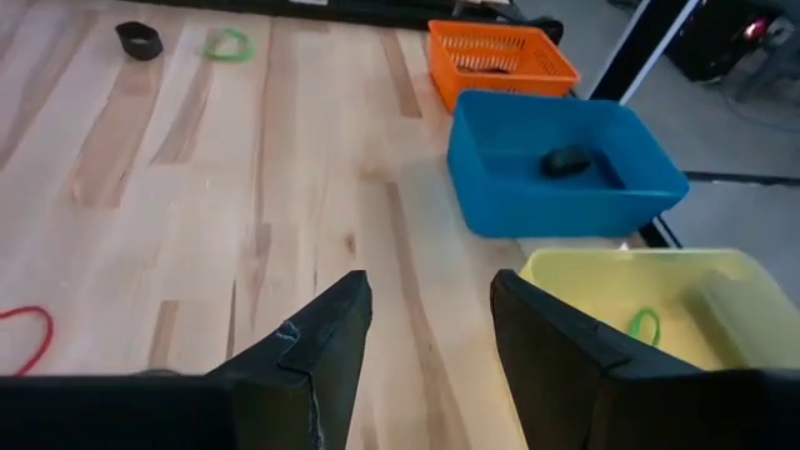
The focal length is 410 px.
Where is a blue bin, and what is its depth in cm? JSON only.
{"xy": [601, 201], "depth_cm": 31.6}
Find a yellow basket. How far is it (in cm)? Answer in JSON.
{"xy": [729, 316], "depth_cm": 29.9}
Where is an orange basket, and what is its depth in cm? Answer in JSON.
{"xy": [506, 58], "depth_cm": 51.7}
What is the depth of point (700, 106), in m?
2.455
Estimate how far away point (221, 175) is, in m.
0.339
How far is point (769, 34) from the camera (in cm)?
251.5
